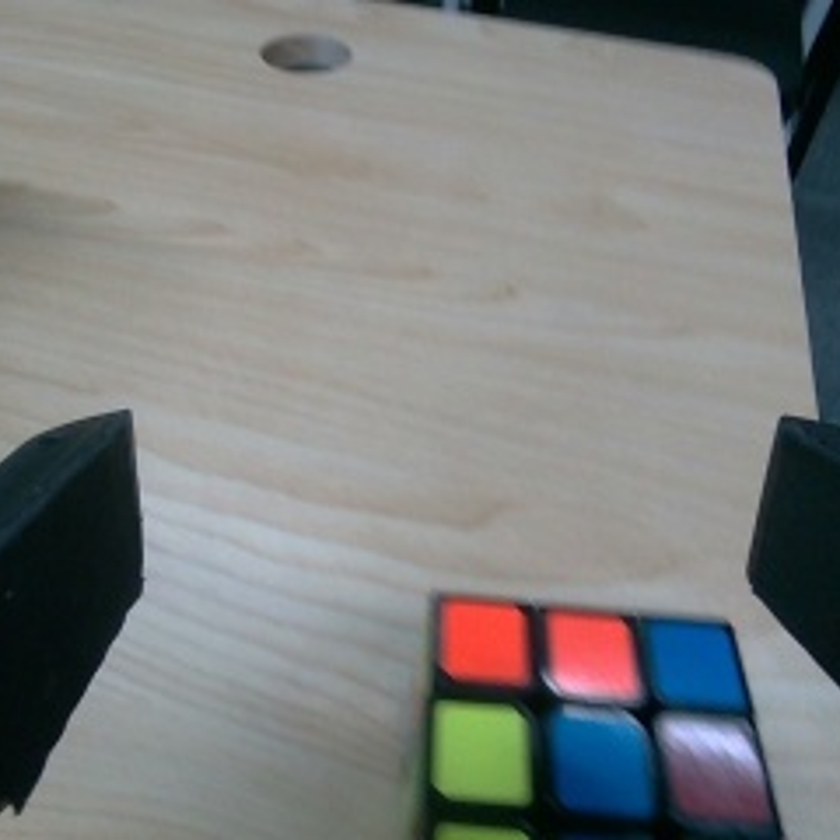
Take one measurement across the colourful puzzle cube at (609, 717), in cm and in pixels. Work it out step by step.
True span: about 5.4 cm
Edges: (428, 717), (750, 717)
Span in the image = 750 - 428 = 322 px
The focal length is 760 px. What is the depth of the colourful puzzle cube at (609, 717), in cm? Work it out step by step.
Distance = focal length * true span / span in the image = 760 * 5.4 / 322 = 12.7 cm
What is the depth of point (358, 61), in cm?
41.0
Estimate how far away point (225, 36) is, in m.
0.427
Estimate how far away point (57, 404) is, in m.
0.241
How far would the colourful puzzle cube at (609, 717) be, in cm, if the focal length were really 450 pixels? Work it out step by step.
Distance = focal length * true span / span in the image = 450 * 5.4 / 322 = 7.5 cm
